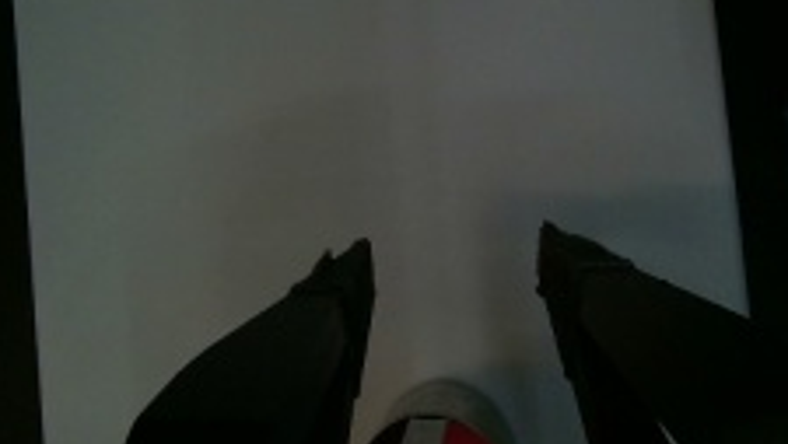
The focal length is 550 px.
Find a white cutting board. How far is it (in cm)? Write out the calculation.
Pixel: (365, 36)
Edge pixels: (29, 216), (728, 173)
Size in the image = √((728 - 29)² + (216 - 173)²) = 700 px
True size ≈ 28.0 cm
Depth = focal length · true size / size in the image = 550 · 28.0 / 700 = 22.0 cm
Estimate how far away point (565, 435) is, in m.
0.199
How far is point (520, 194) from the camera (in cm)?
20.5
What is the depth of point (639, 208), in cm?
19.9
